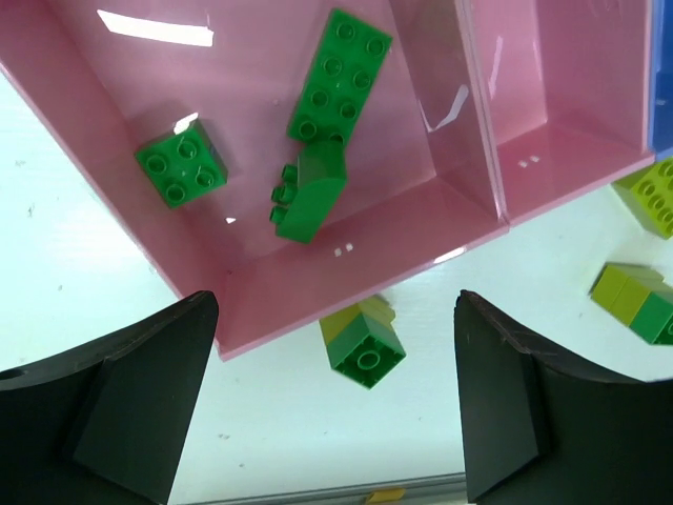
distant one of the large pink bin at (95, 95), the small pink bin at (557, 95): small pink bin
